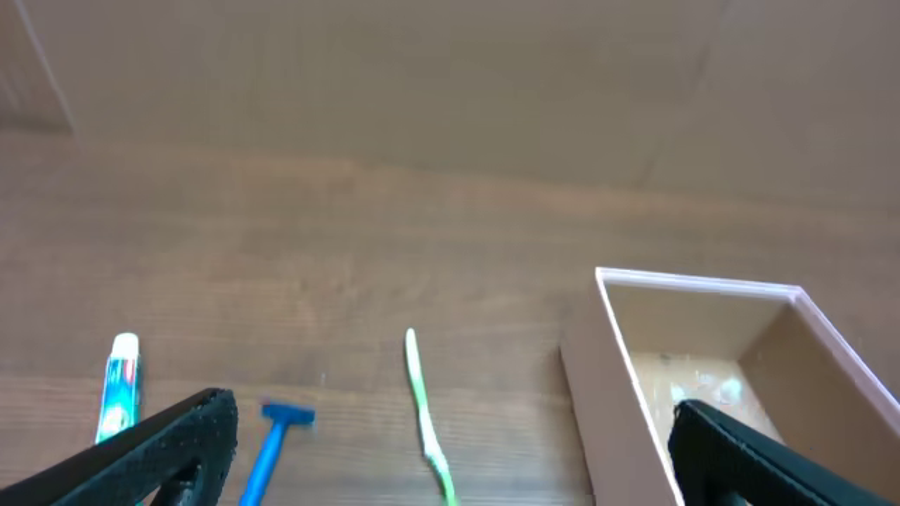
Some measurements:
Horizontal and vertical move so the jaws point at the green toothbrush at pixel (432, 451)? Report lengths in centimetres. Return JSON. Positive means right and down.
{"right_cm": -1.4, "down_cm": 20.6}
